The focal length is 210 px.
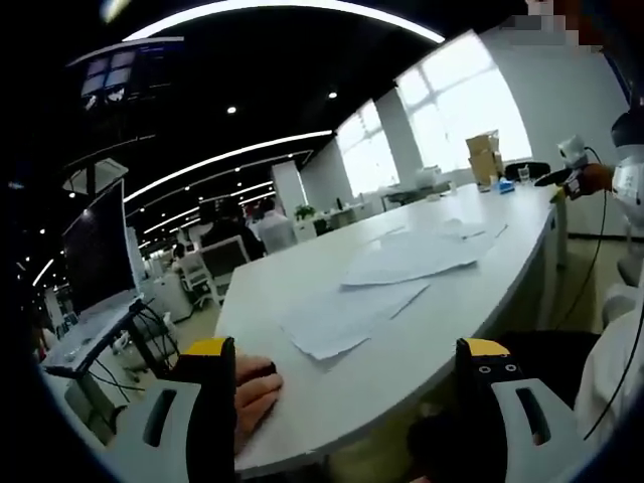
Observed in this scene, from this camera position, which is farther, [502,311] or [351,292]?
[351,292]

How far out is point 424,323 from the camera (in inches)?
9.86

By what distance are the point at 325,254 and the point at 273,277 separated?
0.216 m

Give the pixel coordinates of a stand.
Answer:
(101, 252)

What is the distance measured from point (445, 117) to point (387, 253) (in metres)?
2.760

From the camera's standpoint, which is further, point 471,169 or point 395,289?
point 471,169

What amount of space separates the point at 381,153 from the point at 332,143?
1.871m

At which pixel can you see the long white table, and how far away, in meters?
(403, 352), 0.212 meters

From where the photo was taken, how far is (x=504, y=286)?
245 mm

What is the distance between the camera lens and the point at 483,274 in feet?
0.996

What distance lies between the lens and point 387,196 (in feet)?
11.517

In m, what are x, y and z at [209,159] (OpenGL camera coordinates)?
(-2.569, 1.608, -3.323)

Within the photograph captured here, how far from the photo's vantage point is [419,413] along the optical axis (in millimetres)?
154

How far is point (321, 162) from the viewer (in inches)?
229.79

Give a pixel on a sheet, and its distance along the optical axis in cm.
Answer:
[342, 317], 32.9 cm

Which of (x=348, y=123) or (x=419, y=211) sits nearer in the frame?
(x=419, y=211)

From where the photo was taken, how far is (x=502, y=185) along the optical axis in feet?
3.000

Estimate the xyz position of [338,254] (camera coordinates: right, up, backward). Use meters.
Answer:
(-0.011, -0.042, -0.742)

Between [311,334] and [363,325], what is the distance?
0.270 feet

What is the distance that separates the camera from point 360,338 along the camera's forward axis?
26.2 centimetres
